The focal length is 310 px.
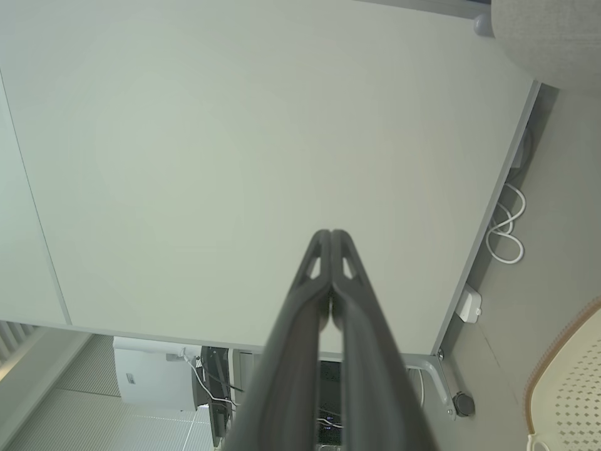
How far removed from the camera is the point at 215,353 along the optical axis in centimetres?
108.7

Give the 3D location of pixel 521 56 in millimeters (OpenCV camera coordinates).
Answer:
(231, -178, 289)

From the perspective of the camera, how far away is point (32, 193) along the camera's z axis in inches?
32.05

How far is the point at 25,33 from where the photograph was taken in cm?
64.0

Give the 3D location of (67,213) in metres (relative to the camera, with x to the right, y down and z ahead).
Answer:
(-0.595, -0.032, 0.830)

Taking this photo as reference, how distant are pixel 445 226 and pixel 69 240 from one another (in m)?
1.002

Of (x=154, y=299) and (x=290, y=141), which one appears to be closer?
(x=290, y=141)

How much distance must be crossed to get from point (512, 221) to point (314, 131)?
556 millimetres

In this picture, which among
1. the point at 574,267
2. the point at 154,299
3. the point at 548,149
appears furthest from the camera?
the point at 154,299

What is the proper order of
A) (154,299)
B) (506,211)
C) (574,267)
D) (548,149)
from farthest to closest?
1. (154,299)
2. (506,211)
3. (548,149)
4. (574,267)

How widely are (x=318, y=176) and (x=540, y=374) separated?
564mm

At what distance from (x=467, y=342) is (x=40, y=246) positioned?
4.180 ft

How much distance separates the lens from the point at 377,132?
0.672 metres

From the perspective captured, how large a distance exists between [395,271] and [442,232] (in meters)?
0.169

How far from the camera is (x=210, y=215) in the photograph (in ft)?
2.627

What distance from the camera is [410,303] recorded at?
2.914ft

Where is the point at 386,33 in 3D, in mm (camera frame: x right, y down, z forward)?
(169, -382, 583)

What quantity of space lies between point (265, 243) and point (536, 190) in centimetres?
68.0

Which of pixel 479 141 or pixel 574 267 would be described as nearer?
pixel 574 267

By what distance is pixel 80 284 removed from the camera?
3.082 ft

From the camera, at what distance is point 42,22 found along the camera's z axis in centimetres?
62.7

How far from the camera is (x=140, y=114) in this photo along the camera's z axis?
2.293 ft

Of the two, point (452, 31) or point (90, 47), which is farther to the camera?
point (90, 47)
